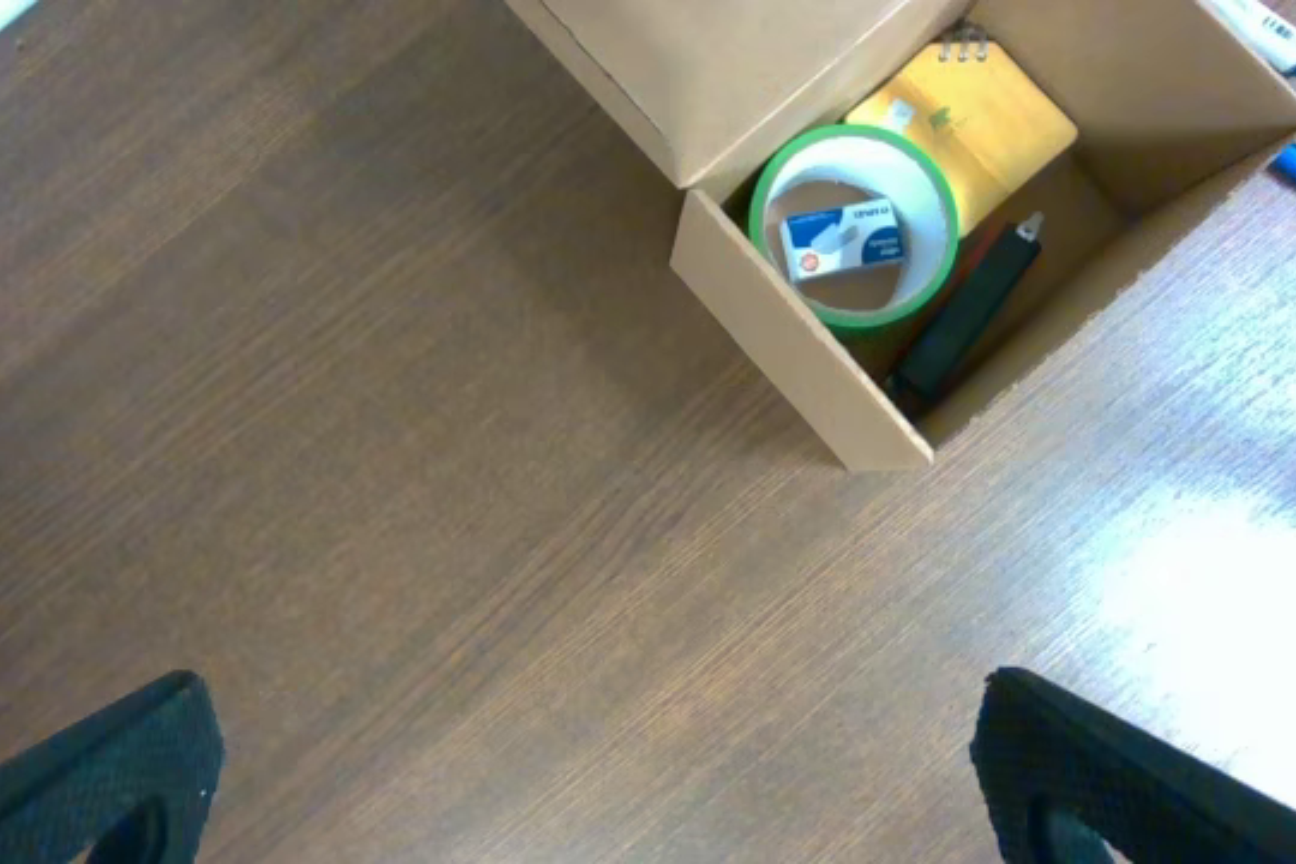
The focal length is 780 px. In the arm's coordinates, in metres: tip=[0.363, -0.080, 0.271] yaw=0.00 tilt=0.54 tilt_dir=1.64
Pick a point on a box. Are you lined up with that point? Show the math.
Box: at (714, 73)
Where the gripper would land: (630, 553)
Error right in the image: about 0.032 m
Error up in the image: about 0.182 m
Image right, in the arm's axes = (cos(yaw), sin(yaw)) = (cos(0.00), sin(0.00)) = (1.000, 0.000)
Image up, in the arm's axes = (-sin(yaw), cos(yaw)) = (0.000, 1.000)
Move = error right * image right + error up * image up = 0.032 * (1.000, 0.000) + 0.182 * (0.000, 1.000) = (0.032, 0.182) m
Goal = tip + move = (0.363, -0.080) + (0.032, 0.182) = (0.395, 0.102) m
Distance to move = sqrt(0.032^2 + 0.182^2) = 0.185 m
Lined up (within 0.02 m)? 0.185 >= 0.02, so no
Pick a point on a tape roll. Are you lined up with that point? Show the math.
Tape roll: at (862, 157)
Where the gripper would land: (630, 553)
Error right in the image: about 0.105 m
Error up in the image: about 0.180 m
Image right, in the arm's axes = (cos(yaw), sin(yaw)) = (cos(0.00), sin(0.00)) = (1.000, 0.000)
Image up, in the arm's axes = (-sin(yaw), cos(yaw)) = (0.000, 1.000)
Move = error right * image right + error up * image up = 0.105 * (1.000, 0.000) + 0.180 * (0.000, 1.000) = (0.105, 0.180) m
Goal = tip + move = (0.363, -0.080) + (0.105, 0.180) = (0.468, 0.100) m
Distance to move = sqrt(0.105^2 + 0.180^2) = 0.208 m
Lined up (within 0.02 m)? 0.208 >= 0.02, so no
